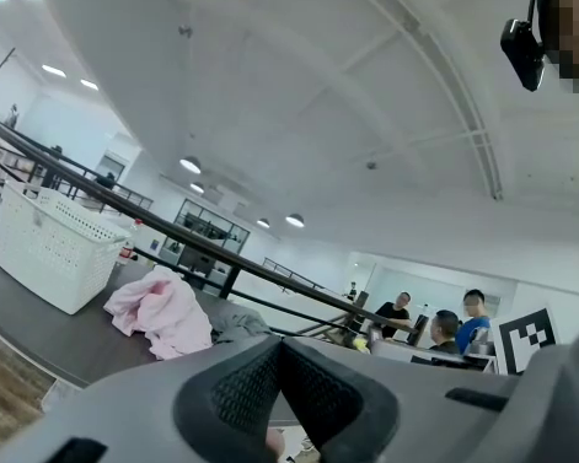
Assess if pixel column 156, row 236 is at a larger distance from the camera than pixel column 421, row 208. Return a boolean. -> true
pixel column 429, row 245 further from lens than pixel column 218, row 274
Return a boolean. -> false
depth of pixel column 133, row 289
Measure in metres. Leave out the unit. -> 0.35
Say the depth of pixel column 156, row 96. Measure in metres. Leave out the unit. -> 2.86
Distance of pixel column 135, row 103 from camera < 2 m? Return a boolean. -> false
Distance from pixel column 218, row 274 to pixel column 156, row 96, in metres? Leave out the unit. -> 7.36
